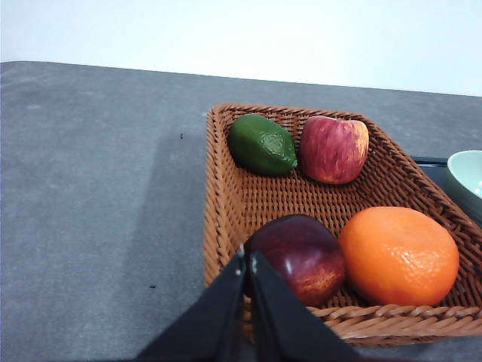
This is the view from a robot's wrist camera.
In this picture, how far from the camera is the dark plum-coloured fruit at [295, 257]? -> 20.0 centimetres
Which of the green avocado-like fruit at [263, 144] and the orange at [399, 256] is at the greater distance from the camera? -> the green avocado-like fruit
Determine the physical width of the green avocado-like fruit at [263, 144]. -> 8.1 centimetres
